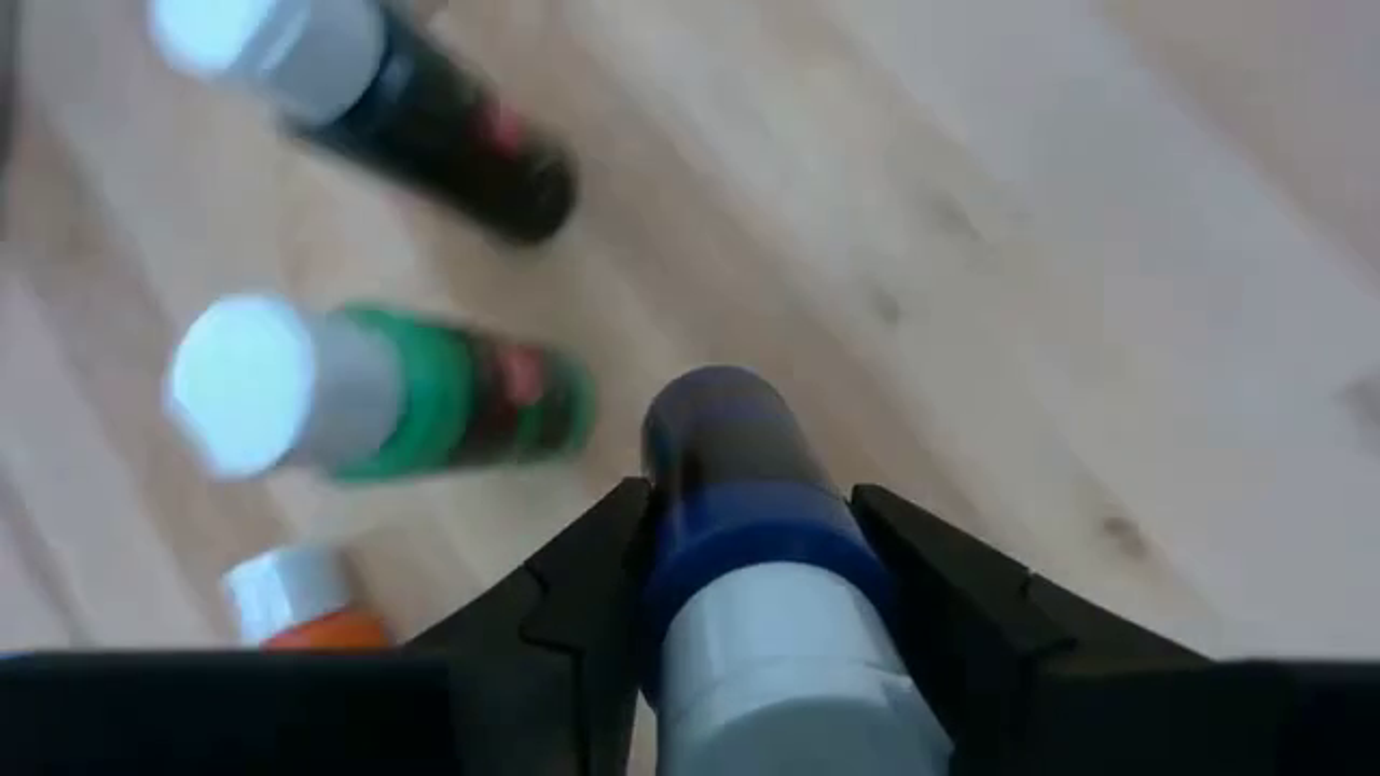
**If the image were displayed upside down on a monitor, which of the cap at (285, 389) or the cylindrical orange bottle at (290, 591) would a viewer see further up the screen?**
the cylindrical orange bottle

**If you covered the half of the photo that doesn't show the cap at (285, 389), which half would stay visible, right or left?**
left

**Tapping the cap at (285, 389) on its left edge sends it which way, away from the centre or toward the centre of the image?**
toward the centre

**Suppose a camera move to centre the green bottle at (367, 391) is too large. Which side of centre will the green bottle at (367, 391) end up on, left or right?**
right

